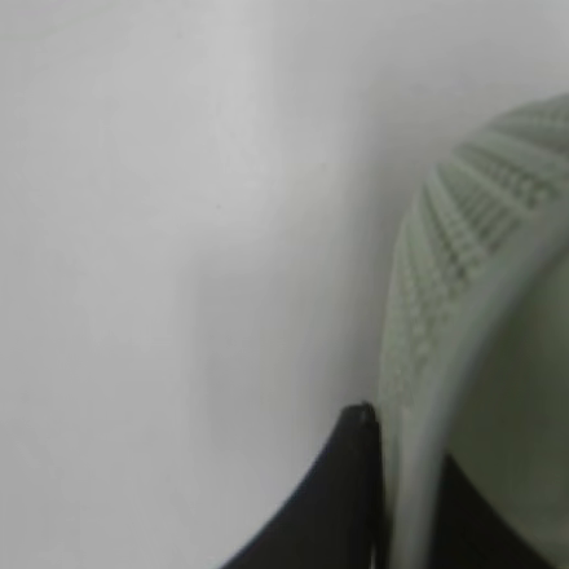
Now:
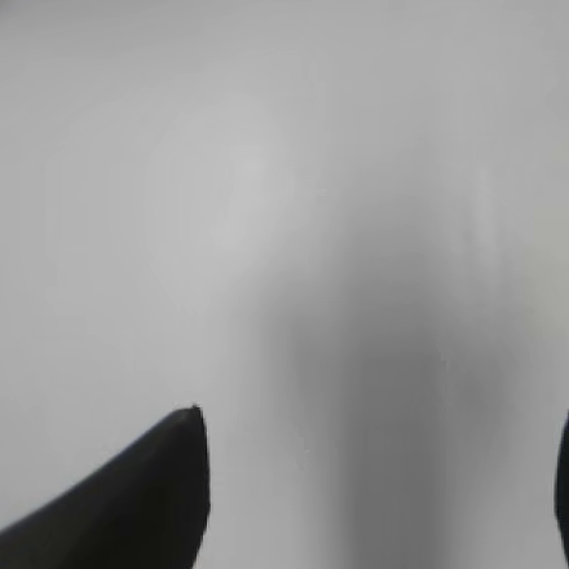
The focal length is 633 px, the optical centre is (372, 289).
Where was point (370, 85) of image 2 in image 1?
out of view
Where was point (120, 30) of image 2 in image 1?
out of view
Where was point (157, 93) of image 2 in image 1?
out of view
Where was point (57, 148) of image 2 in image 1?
out of view
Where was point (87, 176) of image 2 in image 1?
out of view
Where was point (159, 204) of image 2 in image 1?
out of view
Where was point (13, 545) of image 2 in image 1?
on the gripper
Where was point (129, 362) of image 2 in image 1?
out of view
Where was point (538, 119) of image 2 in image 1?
out of view
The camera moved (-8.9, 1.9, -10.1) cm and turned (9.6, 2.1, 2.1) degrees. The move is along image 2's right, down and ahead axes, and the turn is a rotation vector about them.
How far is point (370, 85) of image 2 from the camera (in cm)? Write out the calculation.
Match in image 1: out of view, so can't triangulate
Depth ≈ 28.4 cm
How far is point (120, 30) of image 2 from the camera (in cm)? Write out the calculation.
Match in image 1: out of view, so can't triangulate
Depth ≈ 27.5 cm
